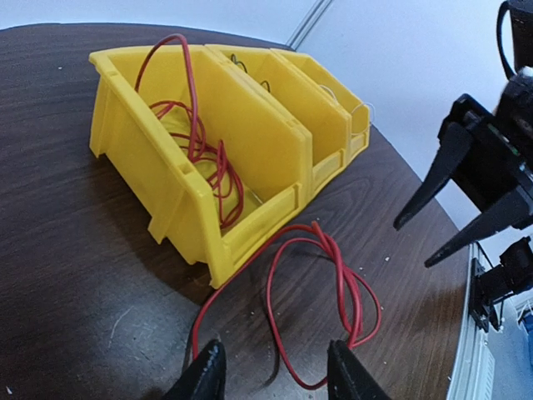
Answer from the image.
(1) Suppose you drive the end effector forward by 0.41 m. Would you still come up short of the yellow bin at (295,95)?
Solution: No.
(2) What planar nudge makes the fingers point straight at the yellow bin at (295,95)? Use meters. No need to be exact.
Solution: Right by 0.02 m, up by 0.08 m.
